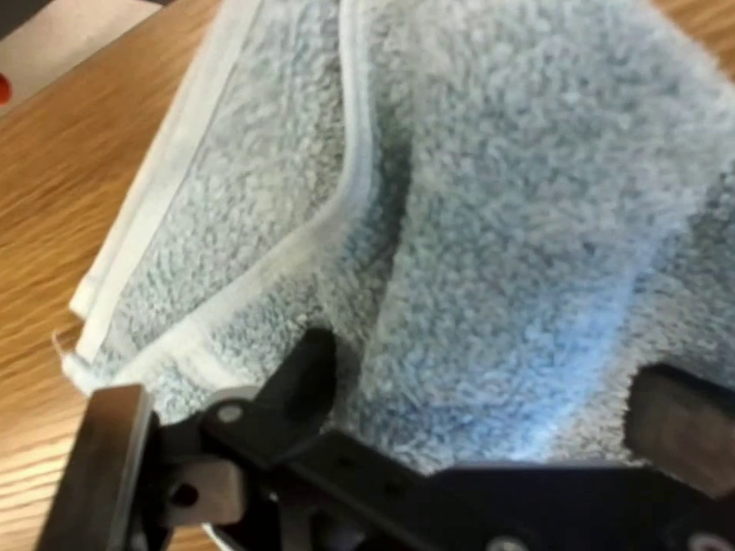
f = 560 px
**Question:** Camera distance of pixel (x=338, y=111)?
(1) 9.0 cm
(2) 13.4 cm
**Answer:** 2

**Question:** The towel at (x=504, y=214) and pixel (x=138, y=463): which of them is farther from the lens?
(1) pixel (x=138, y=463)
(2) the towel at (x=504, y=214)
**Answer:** 2

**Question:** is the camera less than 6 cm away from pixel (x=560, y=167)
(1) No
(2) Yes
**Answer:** 1

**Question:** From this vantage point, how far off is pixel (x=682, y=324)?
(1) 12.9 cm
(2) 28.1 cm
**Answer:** 1

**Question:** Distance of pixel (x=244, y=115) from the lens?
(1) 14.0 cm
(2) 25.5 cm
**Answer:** 1

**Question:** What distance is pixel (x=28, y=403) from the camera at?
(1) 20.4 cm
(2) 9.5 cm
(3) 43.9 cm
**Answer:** 1

